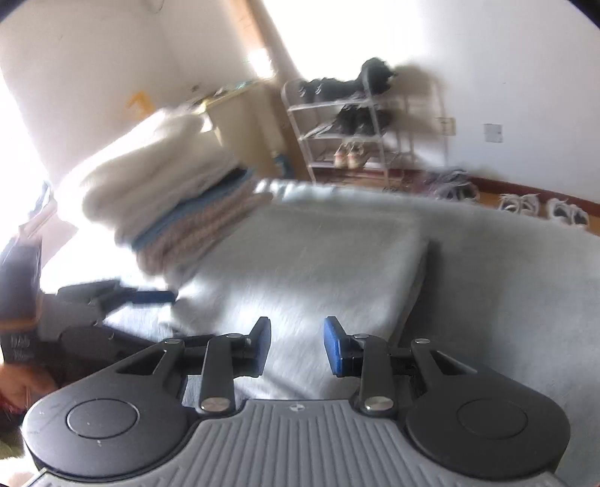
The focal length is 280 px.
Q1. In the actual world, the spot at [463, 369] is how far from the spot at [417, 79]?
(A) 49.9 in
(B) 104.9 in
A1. (A) 49.9 in

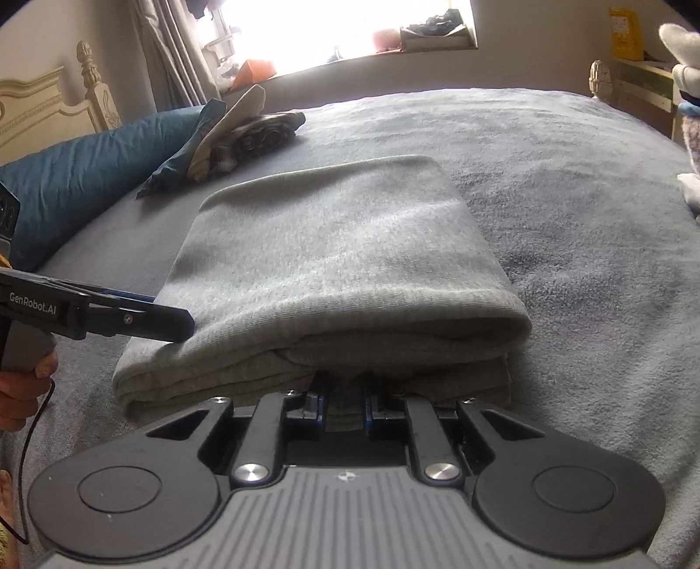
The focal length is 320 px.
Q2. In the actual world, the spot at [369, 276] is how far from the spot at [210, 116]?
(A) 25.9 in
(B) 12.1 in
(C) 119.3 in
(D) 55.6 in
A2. (A) 25.9 in

